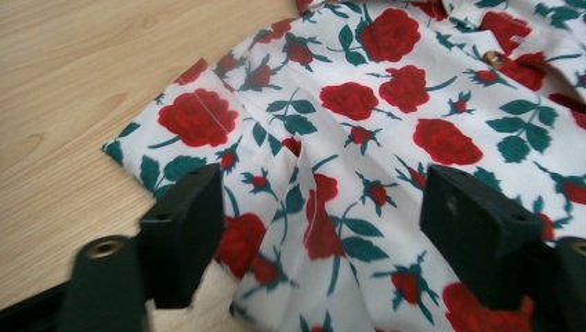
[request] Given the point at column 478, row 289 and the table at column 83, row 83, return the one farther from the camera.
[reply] The table at column 83, row 83.
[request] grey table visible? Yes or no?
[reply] No.
